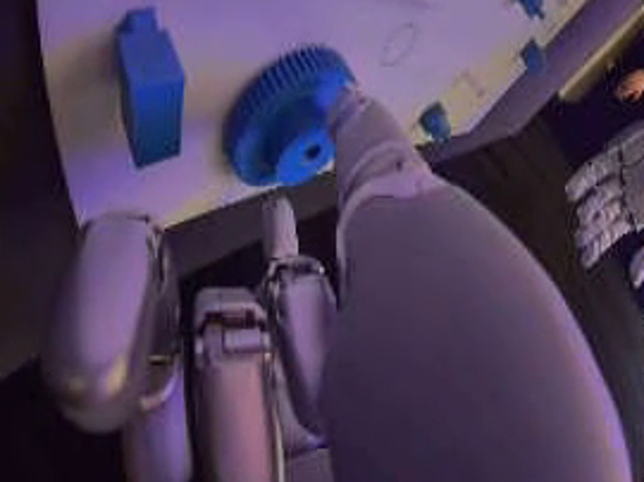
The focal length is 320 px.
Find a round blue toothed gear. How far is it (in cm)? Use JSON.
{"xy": [277, 132], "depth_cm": 11.5}
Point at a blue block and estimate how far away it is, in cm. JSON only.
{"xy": [149, 68], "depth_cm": 5.3}
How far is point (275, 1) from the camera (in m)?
0.083
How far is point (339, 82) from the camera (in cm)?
11.9
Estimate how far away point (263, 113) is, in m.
0.108
